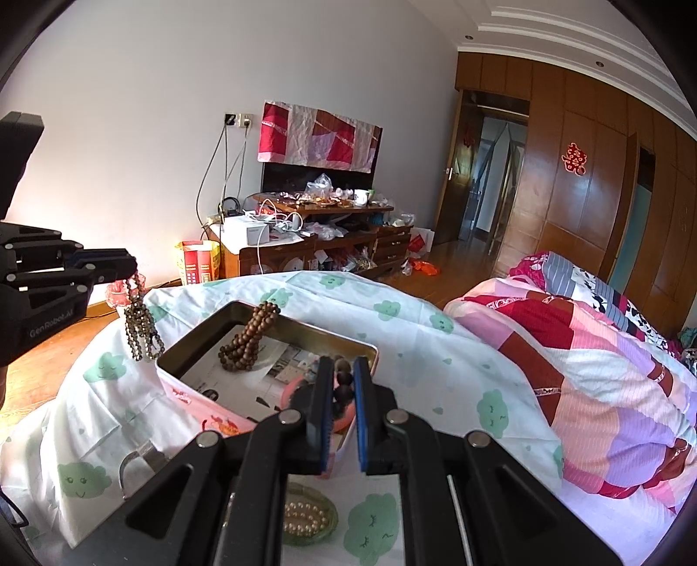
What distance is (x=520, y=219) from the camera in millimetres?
2366

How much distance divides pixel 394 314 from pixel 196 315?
31.4 cm

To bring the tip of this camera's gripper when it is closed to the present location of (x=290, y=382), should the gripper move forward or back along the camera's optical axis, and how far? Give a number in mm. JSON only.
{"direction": "forward", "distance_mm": 153}

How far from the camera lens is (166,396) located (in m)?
0.231

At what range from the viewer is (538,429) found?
23.1 centimetres

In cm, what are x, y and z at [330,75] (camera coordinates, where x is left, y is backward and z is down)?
(6.7, -137.4, -152.1)

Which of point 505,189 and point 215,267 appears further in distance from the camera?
point 505,189

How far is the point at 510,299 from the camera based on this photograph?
718mm

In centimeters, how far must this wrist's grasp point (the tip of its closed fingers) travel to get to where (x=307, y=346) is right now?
21.2

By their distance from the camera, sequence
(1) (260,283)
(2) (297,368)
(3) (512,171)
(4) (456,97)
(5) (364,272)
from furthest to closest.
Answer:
(3) (512,171) > (4) (456,97) > (5) (364,272) > (1) (260,283) > (2) (297,368)

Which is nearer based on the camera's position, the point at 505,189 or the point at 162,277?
the point at 162,277

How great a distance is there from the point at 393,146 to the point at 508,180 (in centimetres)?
285.1

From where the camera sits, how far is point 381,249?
6.312ft

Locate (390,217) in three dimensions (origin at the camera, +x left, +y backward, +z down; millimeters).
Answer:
(-370, -1887, -584)

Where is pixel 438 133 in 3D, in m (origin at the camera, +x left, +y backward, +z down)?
(-1.094, -2.413, -1.816)

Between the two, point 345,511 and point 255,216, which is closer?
point 345,511

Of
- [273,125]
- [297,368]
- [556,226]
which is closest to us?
[297,368]

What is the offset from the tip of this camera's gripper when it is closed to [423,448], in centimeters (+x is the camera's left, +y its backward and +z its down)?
(-2.1, 6.8, 0.5)

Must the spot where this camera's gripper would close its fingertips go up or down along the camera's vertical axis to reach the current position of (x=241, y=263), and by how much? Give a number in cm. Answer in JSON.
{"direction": "up", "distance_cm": 19.3}

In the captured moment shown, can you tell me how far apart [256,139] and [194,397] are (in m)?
1.571

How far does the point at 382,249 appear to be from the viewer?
1.924m

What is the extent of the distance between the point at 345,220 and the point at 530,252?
2104mm

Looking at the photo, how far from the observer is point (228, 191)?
1.394 metres

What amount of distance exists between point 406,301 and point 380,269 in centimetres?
156.9

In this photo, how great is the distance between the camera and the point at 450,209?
10.392ft

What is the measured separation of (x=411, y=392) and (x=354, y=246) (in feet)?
5.045

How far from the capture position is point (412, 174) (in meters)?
2.409
